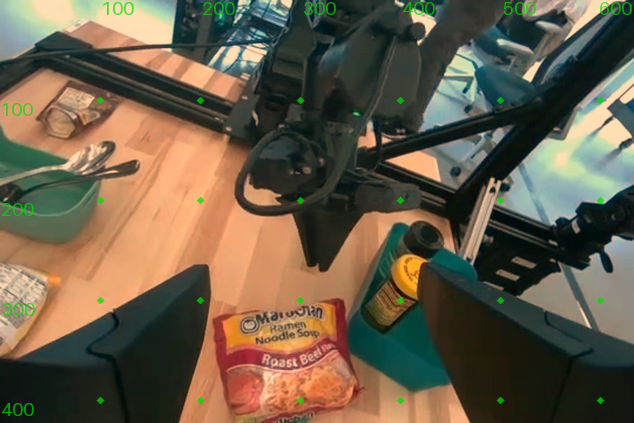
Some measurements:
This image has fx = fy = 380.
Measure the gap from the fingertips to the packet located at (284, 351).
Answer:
277mm
